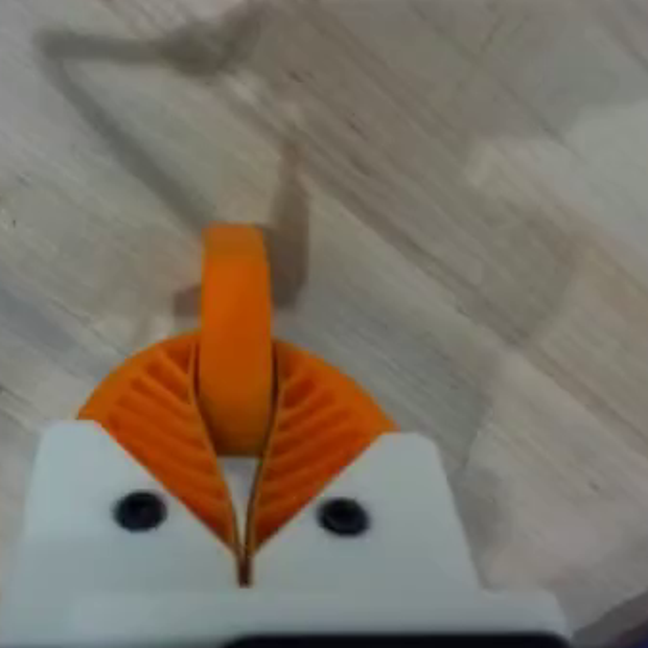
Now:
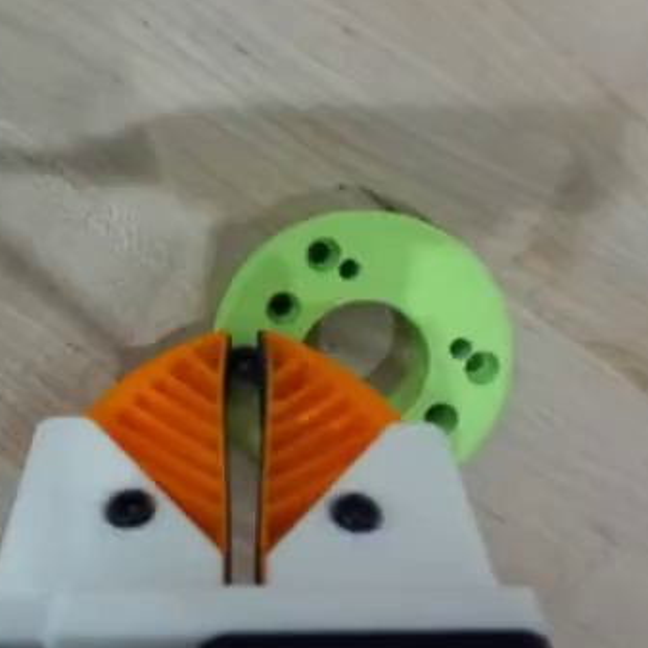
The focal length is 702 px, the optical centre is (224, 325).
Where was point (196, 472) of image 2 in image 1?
moved
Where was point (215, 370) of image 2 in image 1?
moved
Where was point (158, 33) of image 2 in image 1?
out of view
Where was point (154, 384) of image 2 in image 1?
moved
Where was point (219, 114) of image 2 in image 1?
out of view
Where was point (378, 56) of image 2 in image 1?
out of view
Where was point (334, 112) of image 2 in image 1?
out of view
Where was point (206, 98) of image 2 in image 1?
out of view
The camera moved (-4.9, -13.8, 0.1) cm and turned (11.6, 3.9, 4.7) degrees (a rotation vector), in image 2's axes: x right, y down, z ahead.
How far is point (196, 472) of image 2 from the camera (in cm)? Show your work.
Same point in image 1: it moved, so can't triangulate
Depth by eye ≈ 15.3 cm
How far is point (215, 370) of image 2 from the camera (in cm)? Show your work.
Same point in image 1: it moved, so can't triangulate
Depth by eye ≈ 18.1 cm
